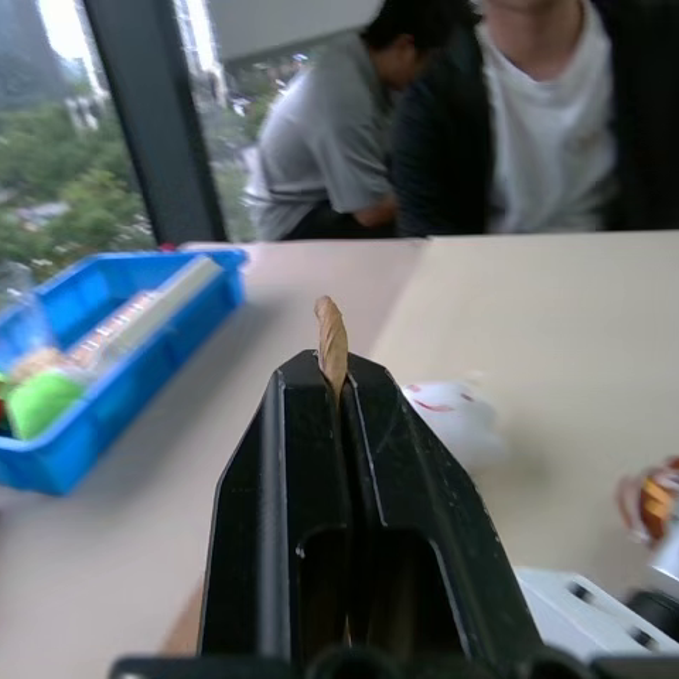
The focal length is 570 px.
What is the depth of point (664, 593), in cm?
22.1
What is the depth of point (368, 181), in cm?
104.5
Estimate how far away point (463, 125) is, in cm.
81.9
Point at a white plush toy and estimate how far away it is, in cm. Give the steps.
Location: (453, 410)
Opposite edges: (432, 384), (498, 461)
Apparent size = sqrt((498 - 432)**2 + (461 - 384)**2) = 101 px
Physical size ~ 6.1 cm
Distance from the camera = focal length * physical size / apparent size = 570 * 6.1 / 101 = 34.4 cm
